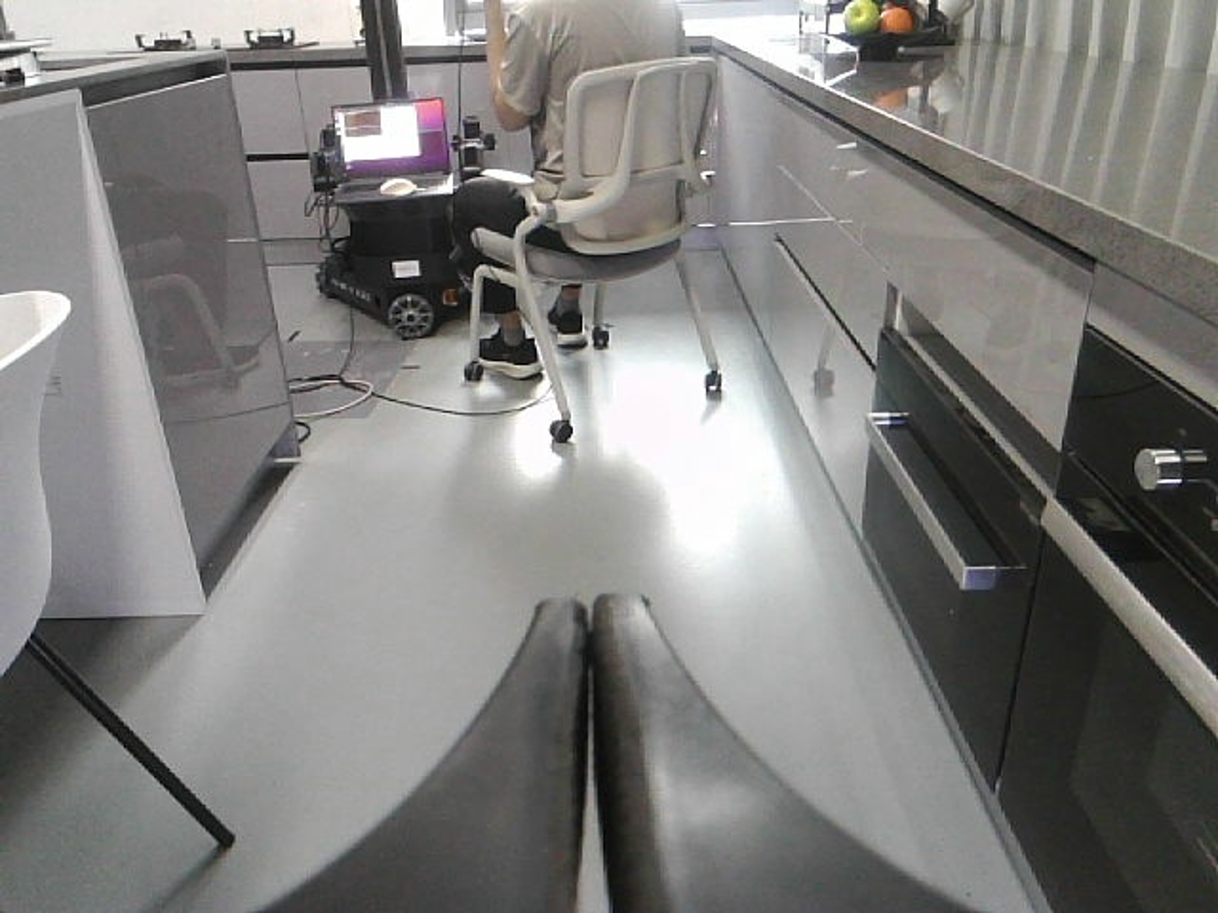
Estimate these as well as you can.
(1) Compared to 0.11 meters, is the laptop near column 387, row 141 wider?
Solution: yep
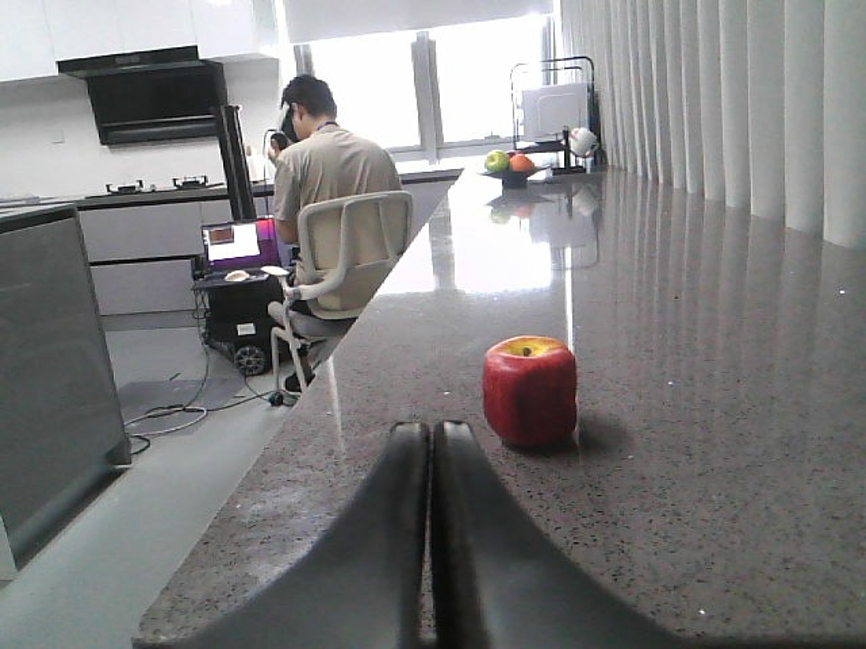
(2) Compared to 0.1 meters, is the apple near column 531, row 371 wider?
Solution: nope
